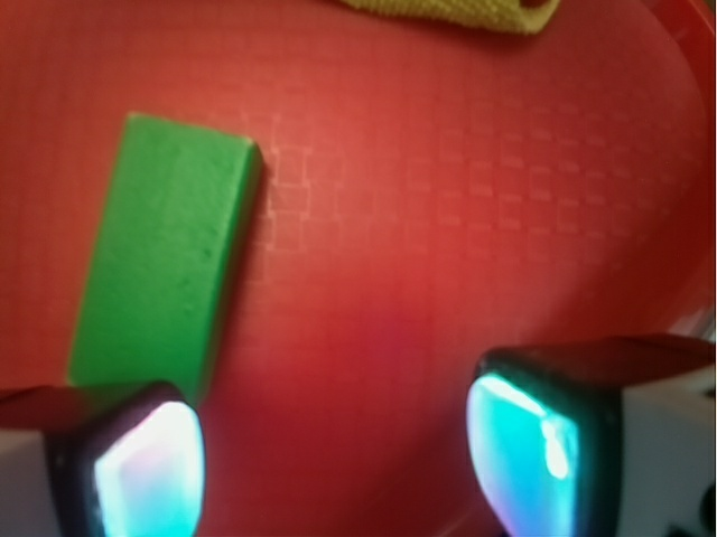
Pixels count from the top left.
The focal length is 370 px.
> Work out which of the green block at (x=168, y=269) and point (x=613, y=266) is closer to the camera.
The green block at (x=168, y=269) is in front.
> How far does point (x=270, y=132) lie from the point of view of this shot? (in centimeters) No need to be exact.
It's 9 cm away.
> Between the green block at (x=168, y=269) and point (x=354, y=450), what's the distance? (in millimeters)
They're about 62 mm apart.
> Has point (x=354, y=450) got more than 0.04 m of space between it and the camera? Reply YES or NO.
YES
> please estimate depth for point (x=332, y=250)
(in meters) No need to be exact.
Roughly 0.09 m.
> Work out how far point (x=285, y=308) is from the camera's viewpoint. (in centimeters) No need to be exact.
Its depth is about 9 cm.
